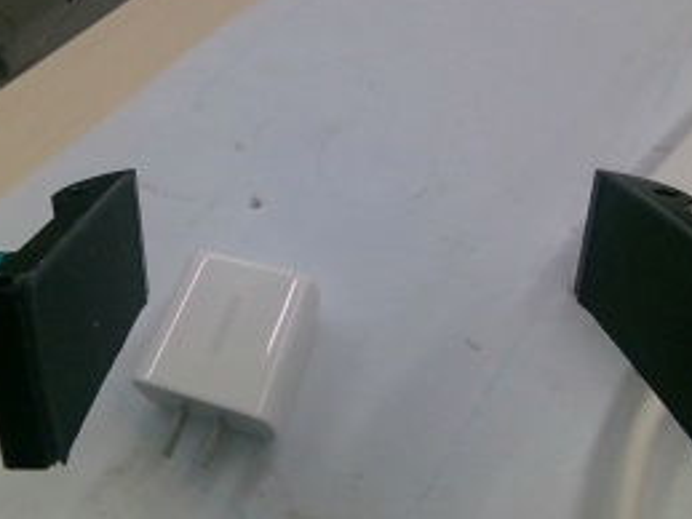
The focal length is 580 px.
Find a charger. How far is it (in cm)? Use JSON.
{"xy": [225, 357], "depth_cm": 17.4}
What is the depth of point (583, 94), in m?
0.264
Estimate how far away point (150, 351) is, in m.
0.178
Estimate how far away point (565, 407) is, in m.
0.186
